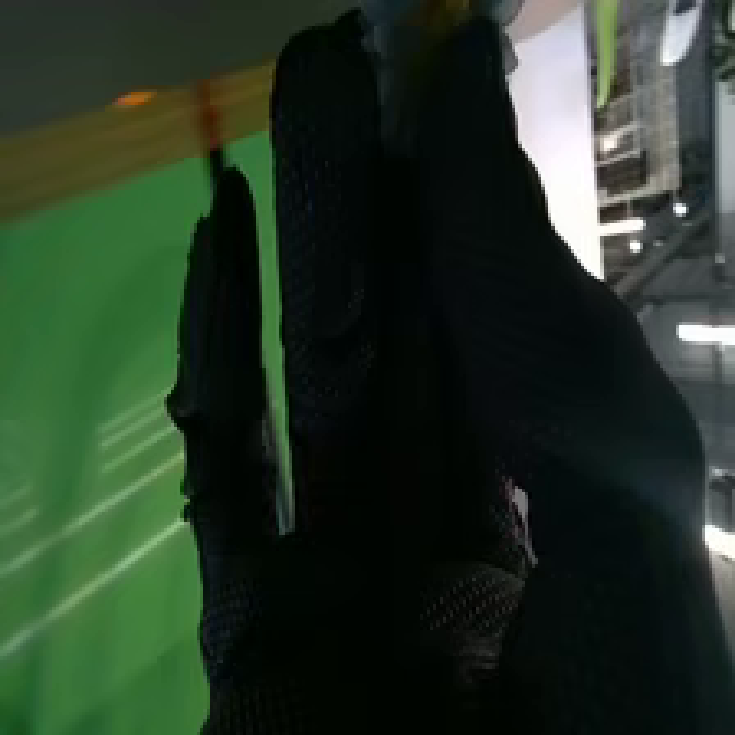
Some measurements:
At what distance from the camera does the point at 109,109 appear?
0.225 meters

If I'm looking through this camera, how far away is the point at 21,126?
0.204 meters

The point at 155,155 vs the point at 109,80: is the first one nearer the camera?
No

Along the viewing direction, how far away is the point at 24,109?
0.194 meters

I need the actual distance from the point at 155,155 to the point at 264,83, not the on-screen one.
0.108 meters

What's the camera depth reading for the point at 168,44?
0.202 meters

